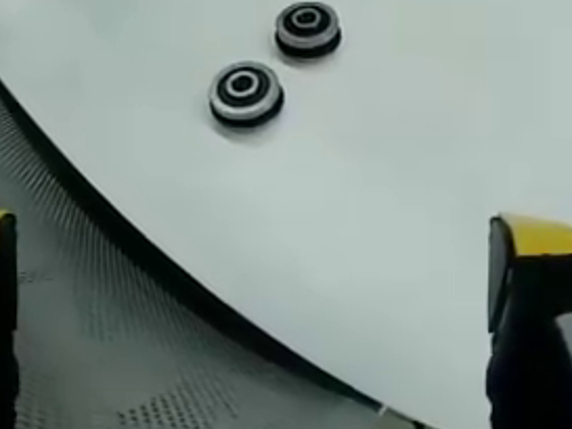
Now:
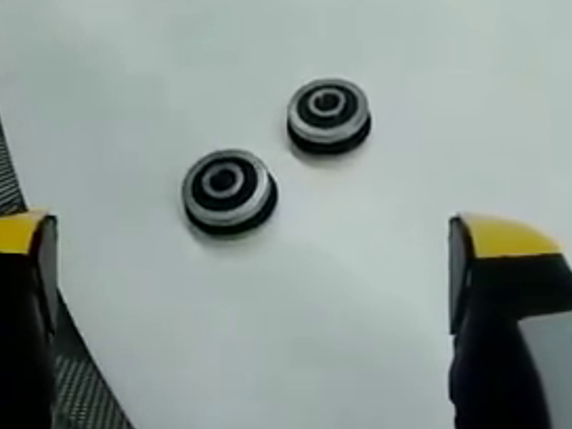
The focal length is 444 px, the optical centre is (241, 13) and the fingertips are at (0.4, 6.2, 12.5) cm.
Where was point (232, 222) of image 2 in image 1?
[252, 115]
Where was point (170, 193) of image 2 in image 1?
[196, 99]
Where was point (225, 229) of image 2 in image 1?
[246, 122]
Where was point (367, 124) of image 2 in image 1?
[338, 33]
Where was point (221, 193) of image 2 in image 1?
[241, 93]
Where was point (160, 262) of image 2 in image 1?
[200, 159]
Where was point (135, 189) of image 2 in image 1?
[160, 109]
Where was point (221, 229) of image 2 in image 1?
[243, 122]
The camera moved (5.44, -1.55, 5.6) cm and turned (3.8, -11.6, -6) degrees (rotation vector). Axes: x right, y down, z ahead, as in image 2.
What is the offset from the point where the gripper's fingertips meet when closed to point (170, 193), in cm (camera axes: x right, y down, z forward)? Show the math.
Match in image 1: (196, 99)
Lens distortion: large, but it has little effect on this depth
Without the rotation = (196, 99) rotated by (-3.8, 11.6, 6) degrees = (276, 129)
Disparity in x = 276 − 170 = 106 px
Pixels from centre = 276 − 241 = 35 px
Depth = (focal length × move right − pixels from centre × move ahead) ÷ disparity = (444 × 5.44 − 35 × 5.6) ÷ 106 = (2415.36 − 196) ÷ 106 = 2219.36 ÷ 106 = 20.9 cm
Right of the camera ≈ -3.5 cm
Down from the camera ≈ 9.1 cm
Offset = (right, down, depth) − fingertips = (-3.5, 9.1, 20.9) − (0.4, 6.2, 12.5) = (-3.9, 2.9, 8.4) cm
Between the fingers? no
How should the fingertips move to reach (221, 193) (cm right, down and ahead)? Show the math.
Match in image 1: (241, 93)
Lens distortion: small
Without the rotation = (241, 93) rotated by (-3.8, 11.6, 6) degrees = (322, 130)
Disparity in x = 322 − 221 = 101 px
Pixels from centre = 322 − 241 = 81 px
Depth = (focal length × move right − pixels from centre × move ahead) ÷ disparity = (444 × 5.44 − 81 × 5.6) ÷ 101 = (2415.36 − 453.6) ÷ 101 = 1961.76 ÷ 101 = 19.4 cm
Right of the camera ≈ -0.9 cm
Down from the camera ≈ 8.4 cm
Offset = (right, down, depth) − fingertips = (-0.9, 8.4, 19.4) − (0.4, 6.2, 12.5) = (-1.3, 2.2, 6.9) cm
Between the fingers? no
